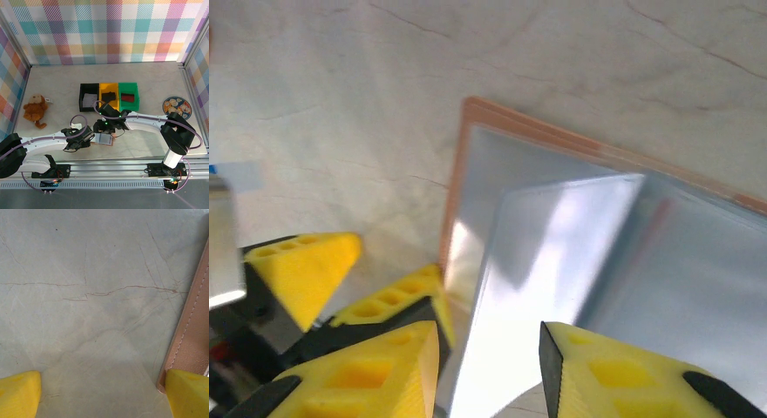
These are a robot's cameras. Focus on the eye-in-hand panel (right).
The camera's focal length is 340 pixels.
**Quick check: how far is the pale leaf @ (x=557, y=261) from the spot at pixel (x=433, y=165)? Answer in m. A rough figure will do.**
0.08 metres

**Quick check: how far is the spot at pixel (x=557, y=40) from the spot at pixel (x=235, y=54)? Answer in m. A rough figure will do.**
0.25 metres

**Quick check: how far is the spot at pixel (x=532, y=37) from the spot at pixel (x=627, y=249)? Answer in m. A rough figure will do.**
0.09 metres

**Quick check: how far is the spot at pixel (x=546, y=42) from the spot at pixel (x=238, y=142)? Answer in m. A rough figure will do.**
0.28 metres

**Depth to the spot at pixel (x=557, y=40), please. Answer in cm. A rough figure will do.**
12 centimetres, roughly.

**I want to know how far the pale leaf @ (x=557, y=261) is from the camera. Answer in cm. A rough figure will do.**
Maybe 13 centimetres.

